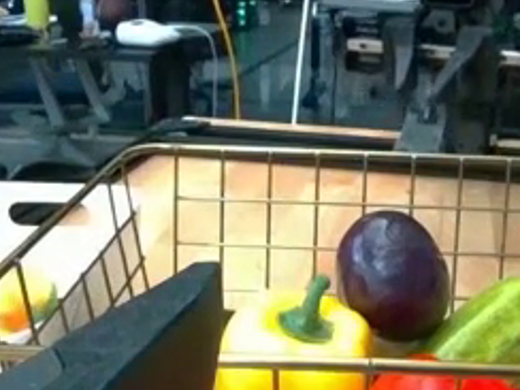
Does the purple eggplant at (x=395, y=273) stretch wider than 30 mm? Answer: Yes.
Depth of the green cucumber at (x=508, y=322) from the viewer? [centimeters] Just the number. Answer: 36.0
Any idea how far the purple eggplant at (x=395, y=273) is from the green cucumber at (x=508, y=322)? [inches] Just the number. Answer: 2.8
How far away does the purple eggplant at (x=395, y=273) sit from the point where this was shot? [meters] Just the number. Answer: 0.339
